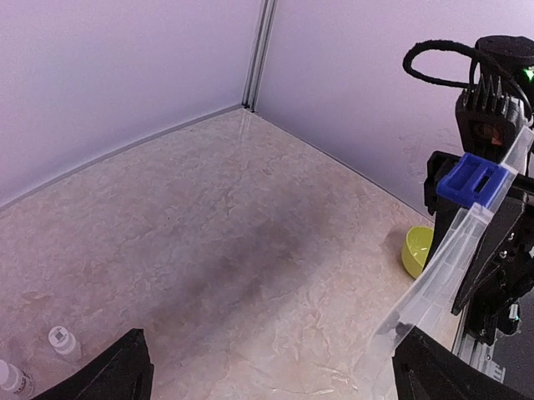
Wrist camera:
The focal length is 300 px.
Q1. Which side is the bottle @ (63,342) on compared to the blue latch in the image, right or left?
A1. left

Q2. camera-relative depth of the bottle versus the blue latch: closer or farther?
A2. farther

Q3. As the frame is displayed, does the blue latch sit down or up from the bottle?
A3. up

